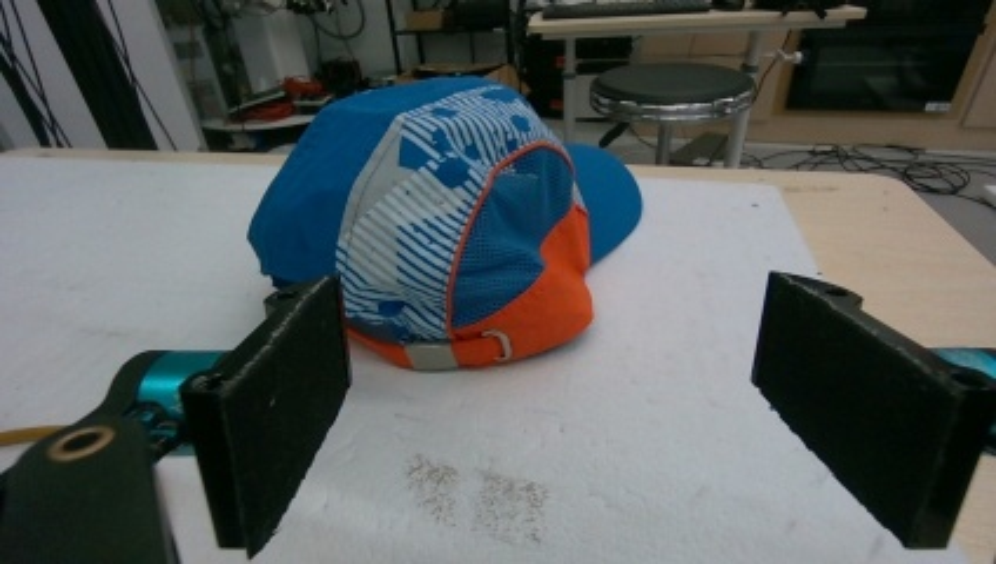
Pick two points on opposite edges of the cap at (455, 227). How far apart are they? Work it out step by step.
Real size ≈ 15.0 cm
Edges: (306, 129), (590, 317)
Size in the image = √((590 − 306)² + (317 − 129)²) = 341 px
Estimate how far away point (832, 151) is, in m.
2.148
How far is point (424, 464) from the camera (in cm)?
18.3
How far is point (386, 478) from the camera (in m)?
0.179
